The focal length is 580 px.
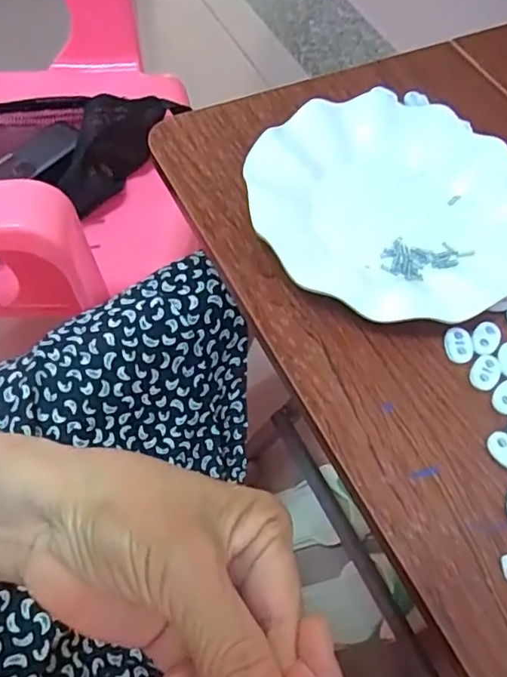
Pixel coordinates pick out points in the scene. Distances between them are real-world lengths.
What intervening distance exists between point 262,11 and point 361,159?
1.29m

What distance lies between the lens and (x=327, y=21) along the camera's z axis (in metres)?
1.41

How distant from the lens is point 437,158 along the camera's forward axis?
16.39 inches

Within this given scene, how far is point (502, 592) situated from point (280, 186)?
0.27 metres

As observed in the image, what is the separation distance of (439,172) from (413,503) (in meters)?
0.24

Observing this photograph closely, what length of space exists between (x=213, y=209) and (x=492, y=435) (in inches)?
8.68

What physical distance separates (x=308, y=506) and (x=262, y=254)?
1.644 feet

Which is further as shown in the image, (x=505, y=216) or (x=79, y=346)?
(x=79, y=346)

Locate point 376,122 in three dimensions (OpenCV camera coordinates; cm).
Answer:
(9.3, -16.2, 42.9)

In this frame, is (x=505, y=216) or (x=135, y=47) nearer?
(x=505, y=216)

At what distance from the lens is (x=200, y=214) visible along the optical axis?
1.257ft

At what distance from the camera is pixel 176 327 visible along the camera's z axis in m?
0.47

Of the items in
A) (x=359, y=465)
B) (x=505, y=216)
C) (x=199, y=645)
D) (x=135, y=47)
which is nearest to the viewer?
(x=199, y=645)

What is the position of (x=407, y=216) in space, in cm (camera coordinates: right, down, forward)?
(10.5, -8.3, 39.0)

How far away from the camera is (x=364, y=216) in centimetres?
38.9

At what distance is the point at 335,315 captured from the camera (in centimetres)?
34.9

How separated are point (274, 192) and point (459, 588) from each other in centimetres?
25.1

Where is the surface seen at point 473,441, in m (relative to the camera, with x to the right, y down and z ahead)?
(0.120, 0.056, 0.313)

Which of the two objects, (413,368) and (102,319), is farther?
(102,319)

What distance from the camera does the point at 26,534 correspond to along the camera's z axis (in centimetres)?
20.2

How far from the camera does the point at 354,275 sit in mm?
359

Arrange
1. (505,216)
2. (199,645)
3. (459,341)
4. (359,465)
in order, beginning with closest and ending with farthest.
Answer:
(199,645), (359,465), (459,341), (505,216)

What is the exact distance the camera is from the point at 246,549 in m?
0.20
